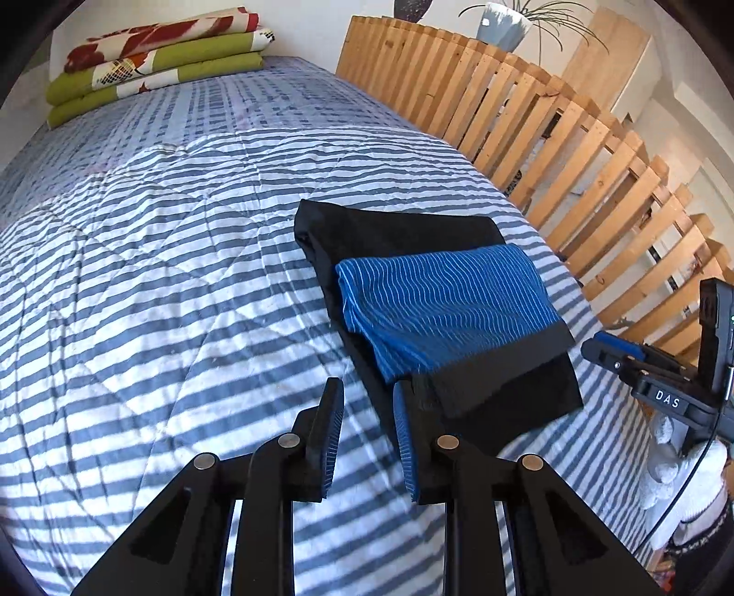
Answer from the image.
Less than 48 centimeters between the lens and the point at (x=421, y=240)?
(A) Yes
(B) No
A
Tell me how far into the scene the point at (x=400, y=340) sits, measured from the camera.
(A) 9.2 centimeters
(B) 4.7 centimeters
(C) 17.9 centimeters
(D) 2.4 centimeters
C
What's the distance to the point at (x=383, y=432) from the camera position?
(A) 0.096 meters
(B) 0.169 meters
B
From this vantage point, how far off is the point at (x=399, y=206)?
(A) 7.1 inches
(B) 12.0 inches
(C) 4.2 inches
B
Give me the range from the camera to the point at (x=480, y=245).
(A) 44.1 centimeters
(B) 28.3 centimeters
B
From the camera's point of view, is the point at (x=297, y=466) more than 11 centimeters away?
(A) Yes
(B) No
B
